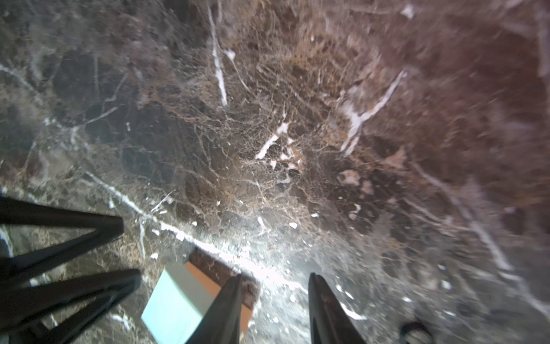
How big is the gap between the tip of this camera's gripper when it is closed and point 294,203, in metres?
0.08

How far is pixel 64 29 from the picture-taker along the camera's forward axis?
214 millimetres

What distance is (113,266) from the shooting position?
0.681 feet

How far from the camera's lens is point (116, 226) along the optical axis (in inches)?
5.59

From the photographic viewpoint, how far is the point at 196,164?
7.23 inches

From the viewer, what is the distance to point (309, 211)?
6.40 inches

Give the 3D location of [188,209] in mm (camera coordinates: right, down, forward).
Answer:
(-81, 29, 187)

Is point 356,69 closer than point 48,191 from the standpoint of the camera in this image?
Yes

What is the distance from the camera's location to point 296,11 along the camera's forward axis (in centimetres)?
16.1

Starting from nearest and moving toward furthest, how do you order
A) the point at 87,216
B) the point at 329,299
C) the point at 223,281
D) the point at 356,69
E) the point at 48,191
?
1. the point at 329,299
2. the point at 87,216
3. the point at 356,69
4. the point at 223,281
5. the point at 48,191

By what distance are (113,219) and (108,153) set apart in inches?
4.05

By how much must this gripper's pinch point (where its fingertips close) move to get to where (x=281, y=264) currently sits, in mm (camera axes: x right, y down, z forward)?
(7, 20, 74)

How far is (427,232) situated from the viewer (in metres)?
0.14

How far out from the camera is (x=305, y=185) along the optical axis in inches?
6.41

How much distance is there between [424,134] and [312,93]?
0.09 m

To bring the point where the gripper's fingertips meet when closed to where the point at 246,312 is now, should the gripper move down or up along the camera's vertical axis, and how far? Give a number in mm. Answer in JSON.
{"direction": "down", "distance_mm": 62}

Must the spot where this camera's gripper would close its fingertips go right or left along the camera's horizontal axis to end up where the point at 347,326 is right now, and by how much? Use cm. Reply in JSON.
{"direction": "right", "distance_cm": 2.4}

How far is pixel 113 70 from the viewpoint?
201mm

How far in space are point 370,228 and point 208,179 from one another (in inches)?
5.69

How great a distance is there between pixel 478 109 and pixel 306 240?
153mm

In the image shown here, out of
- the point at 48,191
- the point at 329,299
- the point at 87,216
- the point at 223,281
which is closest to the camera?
the point at 329,299

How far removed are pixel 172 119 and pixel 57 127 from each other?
0.15m

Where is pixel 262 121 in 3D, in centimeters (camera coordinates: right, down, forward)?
(-0.8, -4.5, 16.9)

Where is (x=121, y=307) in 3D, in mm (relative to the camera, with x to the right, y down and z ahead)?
(-162, 130, 206)

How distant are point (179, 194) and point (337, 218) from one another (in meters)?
0.15

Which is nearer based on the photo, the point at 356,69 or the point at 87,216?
the point at 87,216
